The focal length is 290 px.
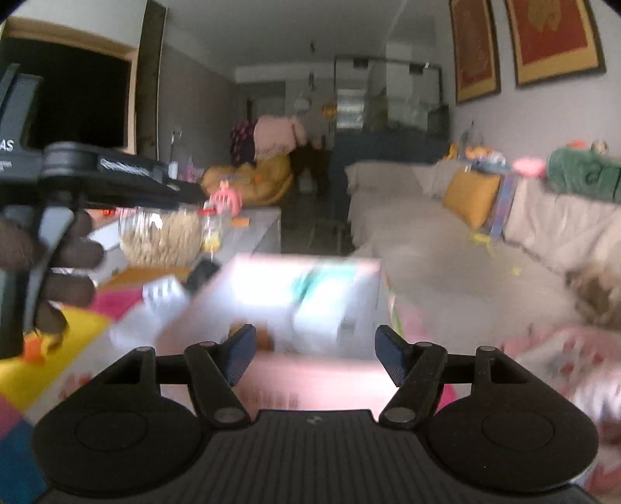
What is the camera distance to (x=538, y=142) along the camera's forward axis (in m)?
1.02

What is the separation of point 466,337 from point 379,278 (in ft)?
0.74

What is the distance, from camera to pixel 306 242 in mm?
2210

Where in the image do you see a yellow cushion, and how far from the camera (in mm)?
(471, 197), 1186 mm

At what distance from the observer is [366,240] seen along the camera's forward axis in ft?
3.90

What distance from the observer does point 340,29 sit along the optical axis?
299.5 cm

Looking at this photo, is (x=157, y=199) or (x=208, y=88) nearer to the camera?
(x=157, y=199)

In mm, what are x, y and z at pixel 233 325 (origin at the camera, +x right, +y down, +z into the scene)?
(-102, 80, 347)

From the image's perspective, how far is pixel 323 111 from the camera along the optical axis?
4836mm

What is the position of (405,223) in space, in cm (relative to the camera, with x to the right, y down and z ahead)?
(39.4, -16.5, 120.8)

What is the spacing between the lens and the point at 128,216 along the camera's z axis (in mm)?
729

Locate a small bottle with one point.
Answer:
[211,232]

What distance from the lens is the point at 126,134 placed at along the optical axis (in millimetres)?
2219

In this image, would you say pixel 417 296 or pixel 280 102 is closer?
pixel 417 296

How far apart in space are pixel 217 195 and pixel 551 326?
4.481 feet

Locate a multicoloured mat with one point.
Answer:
[59,352]

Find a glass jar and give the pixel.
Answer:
(163, 236)

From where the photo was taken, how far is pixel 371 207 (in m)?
1.52

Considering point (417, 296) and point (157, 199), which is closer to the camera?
point (157, 199)

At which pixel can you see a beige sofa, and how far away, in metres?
(446, 232), 1.085 metres

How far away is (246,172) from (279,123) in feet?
1.88

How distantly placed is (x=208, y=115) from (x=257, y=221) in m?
3.40
